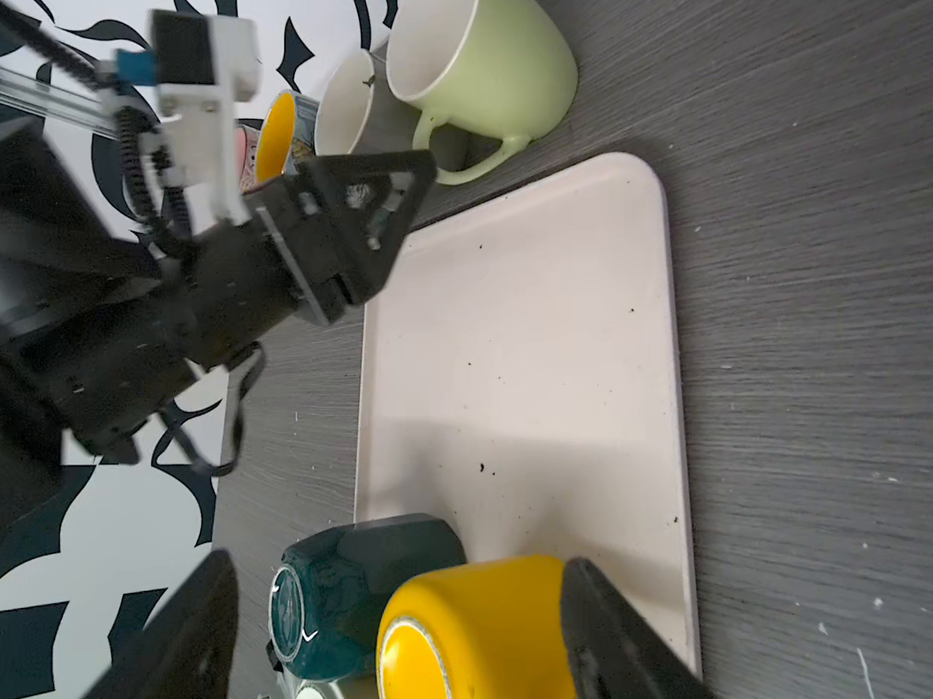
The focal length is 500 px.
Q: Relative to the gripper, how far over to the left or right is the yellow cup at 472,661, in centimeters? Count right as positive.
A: 2.7
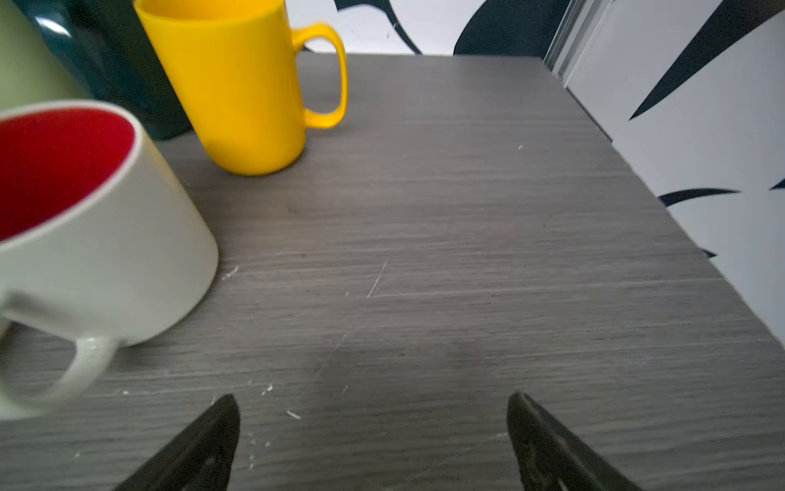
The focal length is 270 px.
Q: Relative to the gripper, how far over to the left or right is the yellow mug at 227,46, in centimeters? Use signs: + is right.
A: -8.1
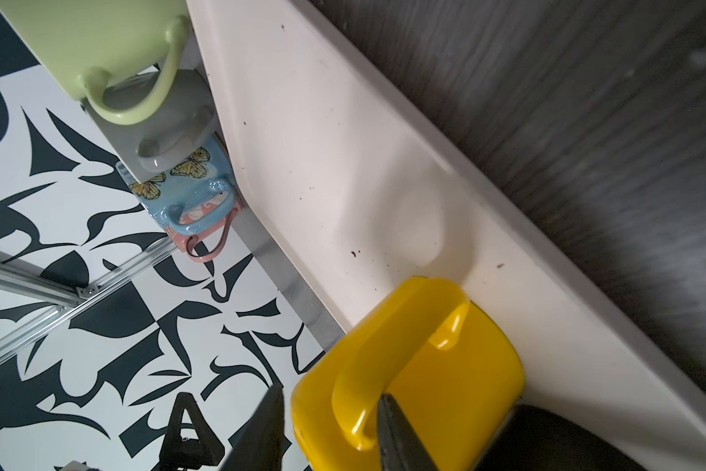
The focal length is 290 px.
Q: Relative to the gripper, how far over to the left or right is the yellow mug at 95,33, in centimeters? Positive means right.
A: -15.3
